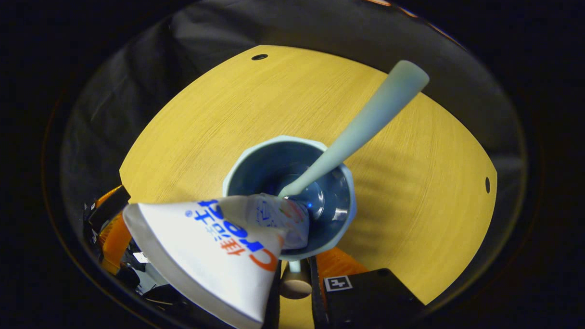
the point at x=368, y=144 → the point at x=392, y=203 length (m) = 0.121
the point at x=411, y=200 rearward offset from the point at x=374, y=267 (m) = 0.034
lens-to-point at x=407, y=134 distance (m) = 0.244
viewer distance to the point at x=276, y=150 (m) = 0.099
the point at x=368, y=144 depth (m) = 0.244
